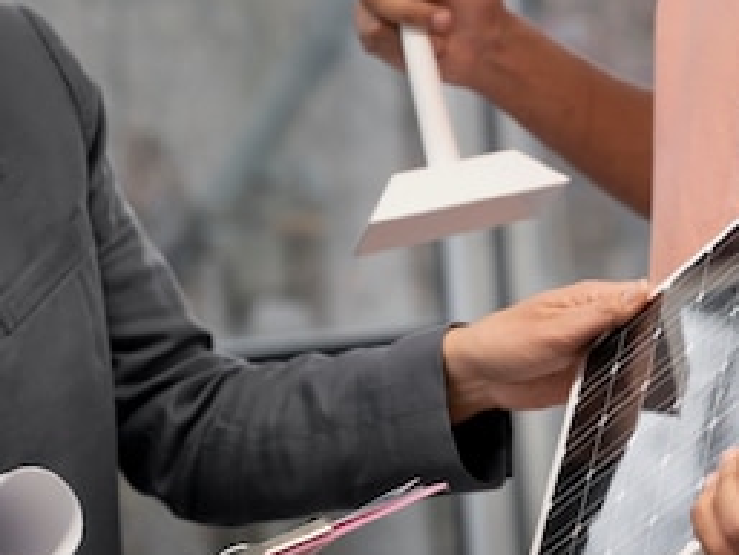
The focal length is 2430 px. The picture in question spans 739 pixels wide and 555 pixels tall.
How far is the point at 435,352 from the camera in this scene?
2071 millimetres

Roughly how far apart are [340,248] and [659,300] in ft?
9.40

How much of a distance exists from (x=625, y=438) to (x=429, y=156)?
74cm

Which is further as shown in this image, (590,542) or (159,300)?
(159,300)

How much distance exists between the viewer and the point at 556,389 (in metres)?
2.02

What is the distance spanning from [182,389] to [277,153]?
2.50 meters

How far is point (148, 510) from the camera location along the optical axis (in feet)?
14.7

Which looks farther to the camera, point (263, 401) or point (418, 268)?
point (418, 268)

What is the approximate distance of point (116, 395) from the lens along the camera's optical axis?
7.10 feet

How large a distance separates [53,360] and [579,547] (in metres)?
0.55

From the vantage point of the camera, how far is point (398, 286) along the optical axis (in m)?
4.65

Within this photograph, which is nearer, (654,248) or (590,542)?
(590,542)

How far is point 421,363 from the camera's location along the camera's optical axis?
2071mm

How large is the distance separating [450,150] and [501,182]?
3.1 inches

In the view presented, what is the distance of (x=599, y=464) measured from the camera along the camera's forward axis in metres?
1.74

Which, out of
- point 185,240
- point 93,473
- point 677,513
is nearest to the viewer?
point 677,513

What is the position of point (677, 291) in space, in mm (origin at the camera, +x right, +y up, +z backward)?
(225, -11, -1777)

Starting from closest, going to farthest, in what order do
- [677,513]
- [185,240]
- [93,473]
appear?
1. [677,513]
2. [93,473]
3. [185,240]

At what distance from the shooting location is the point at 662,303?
180 centimetres

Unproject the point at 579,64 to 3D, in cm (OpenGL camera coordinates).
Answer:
(21, 21, -239)

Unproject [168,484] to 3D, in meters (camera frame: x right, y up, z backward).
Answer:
(-0.18, -0.18, -2.17)

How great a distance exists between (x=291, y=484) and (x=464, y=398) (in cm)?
17

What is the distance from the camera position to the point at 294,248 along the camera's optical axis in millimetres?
4645
